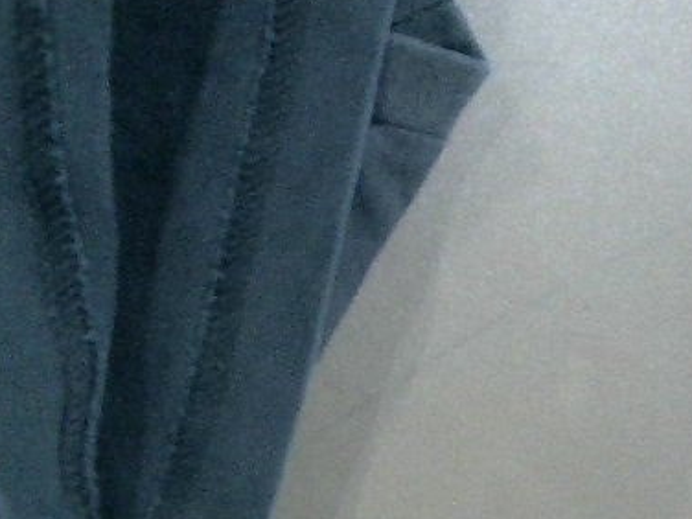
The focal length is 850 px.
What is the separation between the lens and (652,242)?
0.170 m

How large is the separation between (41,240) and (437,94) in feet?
0.240

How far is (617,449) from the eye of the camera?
166mm

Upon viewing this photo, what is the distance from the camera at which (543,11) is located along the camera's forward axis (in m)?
0.172

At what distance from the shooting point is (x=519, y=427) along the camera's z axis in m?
0.165

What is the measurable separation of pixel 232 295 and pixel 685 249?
92mm

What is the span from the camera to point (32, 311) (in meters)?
0.147

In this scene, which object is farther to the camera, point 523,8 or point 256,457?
point 523,8

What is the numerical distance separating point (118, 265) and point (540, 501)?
92 millimetres

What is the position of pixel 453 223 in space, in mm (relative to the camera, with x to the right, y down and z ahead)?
(21, -7, 168)

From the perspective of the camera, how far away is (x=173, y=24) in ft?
0.521

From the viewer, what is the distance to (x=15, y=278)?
14.7 centimetres

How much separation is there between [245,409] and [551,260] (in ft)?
0.219

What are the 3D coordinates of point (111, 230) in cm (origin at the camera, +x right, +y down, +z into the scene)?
(-4.0, -0.5, 15.2)

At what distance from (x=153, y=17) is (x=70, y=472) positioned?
8.1cm

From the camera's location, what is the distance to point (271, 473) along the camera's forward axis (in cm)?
15.0

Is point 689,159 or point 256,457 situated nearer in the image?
point 256,457

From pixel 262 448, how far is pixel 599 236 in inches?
3.09

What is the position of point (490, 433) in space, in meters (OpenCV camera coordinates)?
(0.028, 0.034, 0.165)

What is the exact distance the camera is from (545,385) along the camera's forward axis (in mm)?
166

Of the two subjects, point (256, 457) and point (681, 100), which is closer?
point (256, 457)
